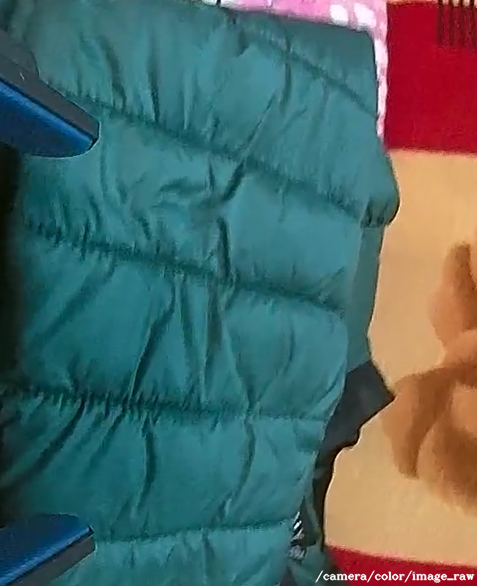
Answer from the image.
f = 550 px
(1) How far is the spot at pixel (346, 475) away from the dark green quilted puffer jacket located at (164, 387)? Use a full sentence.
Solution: The actual distance between the spot at pixel (346, 475) and the dark green quilted puffer jacket located at (164, 387) is close to 18.5 centimeters.
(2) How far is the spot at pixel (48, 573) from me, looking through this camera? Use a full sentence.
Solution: The distance from the camera to the spot at pixel (48, 573) comes out to 8.8 centimeters.
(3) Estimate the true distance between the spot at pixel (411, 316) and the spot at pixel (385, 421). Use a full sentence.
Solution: The distance of the spot at pixel (411, 316) from the spot at pixel (385, 421) is about 6.6 centimeters.
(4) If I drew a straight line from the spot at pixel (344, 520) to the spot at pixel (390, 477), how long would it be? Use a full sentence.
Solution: The straight-line distance between the spot at pixel (344, 520) and the spot at pixel (390, 477) is 3.9 centimeters.
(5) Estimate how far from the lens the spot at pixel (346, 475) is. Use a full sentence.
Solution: The spot at pixel (346, 475) has a depth from the camera of 32.1 centimeters.
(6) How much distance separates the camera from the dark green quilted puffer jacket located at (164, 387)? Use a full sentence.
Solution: The estimated depth of the dark green quilted puffer jacket located at (164, 387) from the camera is 18.2 centimeters.
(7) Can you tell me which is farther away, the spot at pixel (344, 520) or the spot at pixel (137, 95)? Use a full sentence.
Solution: Comparing how far the spot at pixel (344, 520) and the spot at pixel (137, 95) are from the camera, the farther is the spot at pixel (344, 520).
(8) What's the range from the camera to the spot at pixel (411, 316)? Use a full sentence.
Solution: Measured from the camera, the spot at pixel (411, 316) is 32.4 centimeters away.
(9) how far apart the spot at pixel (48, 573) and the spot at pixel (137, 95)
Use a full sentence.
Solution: The Euclidean distance from the spot at pixel (48, 573) to the spot at pixel (137, 95) measures 14.3 centimeters.
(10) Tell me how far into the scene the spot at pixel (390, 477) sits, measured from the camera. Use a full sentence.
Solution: The spot at pixel (390, 477) is at a depth of 31.3 centimeters.
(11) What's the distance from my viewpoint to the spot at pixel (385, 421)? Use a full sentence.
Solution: From the viewpoint of this photo, the spot at pixel (385, 421) is 32.0 centimeters away.
